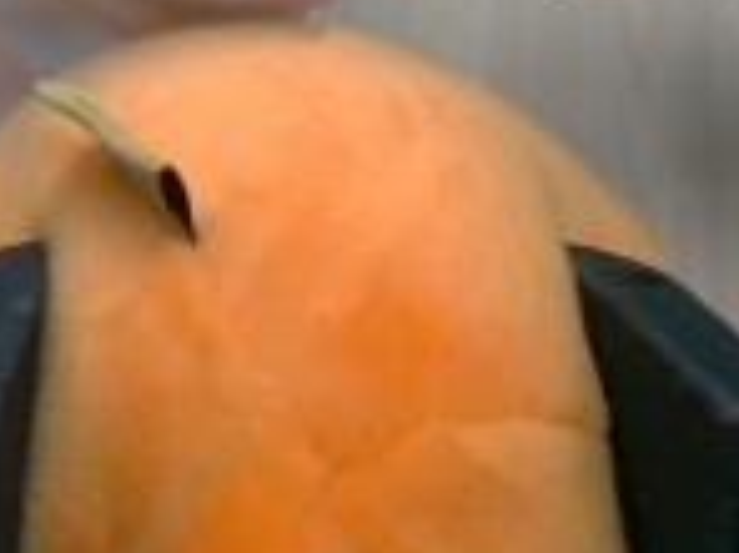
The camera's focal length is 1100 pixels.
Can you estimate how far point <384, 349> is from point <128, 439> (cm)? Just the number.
2.1
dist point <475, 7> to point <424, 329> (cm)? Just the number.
25.1
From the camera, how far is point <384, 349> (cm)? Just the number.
8.6
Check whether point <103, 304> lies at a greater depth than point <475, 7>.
Nope.
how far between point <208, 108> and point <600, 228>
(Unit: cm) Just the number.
4.5
